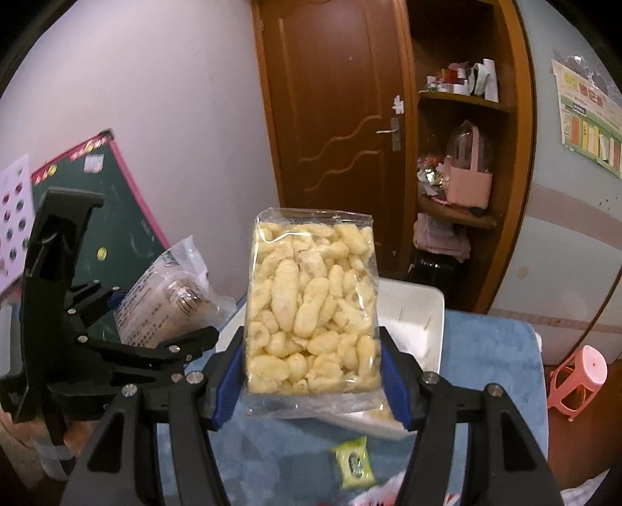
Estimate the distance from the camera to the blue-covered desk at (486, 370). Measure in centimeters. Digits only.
30.0

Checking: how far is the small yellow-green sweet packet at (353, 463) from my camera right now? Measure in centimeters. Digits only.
22.3

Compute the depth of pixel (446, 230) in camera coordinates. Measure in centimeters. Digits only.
102.1

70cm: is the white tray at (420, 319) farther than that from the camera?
Nope.

